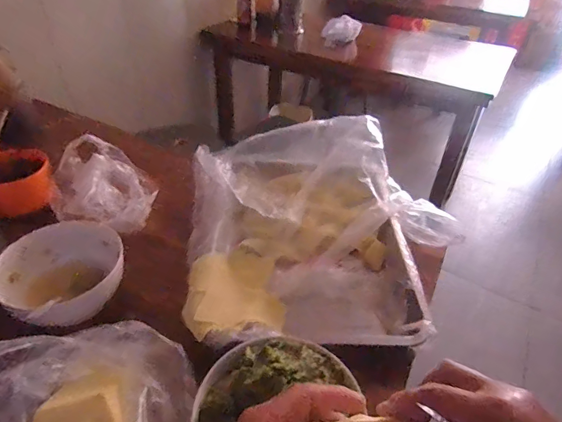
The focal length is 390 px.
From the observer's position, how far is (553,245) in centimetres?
128.7

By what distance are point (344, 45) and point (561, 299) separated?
1050 millimetres

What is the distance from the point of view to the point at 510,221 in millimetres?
1387

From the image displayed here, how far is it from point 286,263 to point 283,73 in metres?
1.27

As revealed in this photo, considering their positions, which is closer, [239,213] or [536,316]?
[239,213]

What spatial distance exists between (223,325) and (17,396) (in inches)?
7.77

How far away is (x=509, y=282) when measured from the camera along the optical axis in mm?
1216

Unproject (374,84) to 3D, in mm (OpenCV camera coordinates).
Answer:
(452, -610, 1859)

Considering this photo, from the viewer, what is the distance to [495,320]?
1.12 metres

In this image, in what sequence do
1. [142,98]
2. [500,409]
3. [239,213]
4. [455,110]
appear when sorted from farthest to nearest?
[455,110] > [142,98] > [239,213] > [500,409]

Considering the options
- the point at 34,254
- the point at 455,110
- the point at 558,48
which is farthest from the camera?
the point at 558,48

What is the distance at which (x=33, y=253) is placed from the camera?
48.9 centimetres

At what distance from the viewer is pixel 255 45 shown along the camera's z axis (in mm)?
1413

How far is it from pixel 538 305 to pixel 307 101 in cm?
122.1

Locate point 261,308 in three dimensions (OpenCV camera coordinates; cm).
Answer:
(-2.4, 11.9, 47.7)

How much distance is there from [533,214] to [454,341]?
0.68 metres

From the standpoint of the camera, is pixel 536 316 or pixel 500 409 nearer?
pixel 500 409

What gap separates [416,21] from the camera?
1937 millimetres

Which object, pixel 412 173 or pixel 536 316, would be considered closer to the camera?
pixel 536 316

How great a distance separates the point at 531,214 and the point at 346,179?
1136 mm

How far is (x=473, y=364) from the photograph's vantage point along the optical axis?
1.00 meters

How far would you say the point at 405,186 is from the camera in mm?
1951

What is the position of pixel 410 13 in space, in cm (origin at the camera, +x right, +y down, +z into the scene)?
(64.6, -98.2, 191.6)
